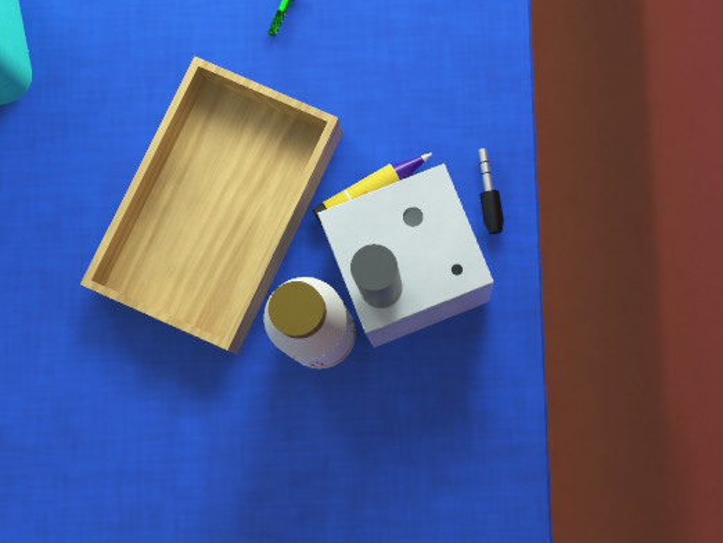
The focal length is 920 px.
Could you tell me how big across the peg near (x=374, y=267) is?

~2.4 cm

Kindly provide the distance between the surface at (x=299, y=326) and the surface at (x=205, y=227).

~14.5 cm

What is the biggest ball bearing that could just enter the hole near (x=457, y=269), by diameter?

~0.7 cm

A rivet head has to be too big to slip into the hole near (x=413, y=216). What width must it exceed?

~1.2 cm

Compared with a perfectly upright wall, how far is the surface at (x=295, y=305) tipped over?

~90 degrees

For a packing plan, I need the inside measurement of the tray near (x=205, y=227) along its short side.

~9.1 cm

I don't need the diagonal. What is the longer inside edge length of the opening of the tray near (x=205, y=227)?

~15.3 cm

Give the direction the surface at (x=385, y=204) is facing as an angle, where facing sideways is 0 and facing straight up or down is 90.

~90 degrees

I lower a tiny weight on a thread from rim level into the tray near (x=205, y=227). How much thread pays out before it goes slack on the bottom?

~2.2 cm

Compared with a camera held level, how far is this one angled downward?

~77 degrees

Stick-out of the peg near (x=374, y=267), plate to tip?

~5.6 cm

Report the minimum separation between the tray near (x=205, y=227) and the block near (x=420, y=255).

~2.3 cm

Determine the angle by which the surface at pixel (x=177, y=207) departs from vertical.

~90 degrees

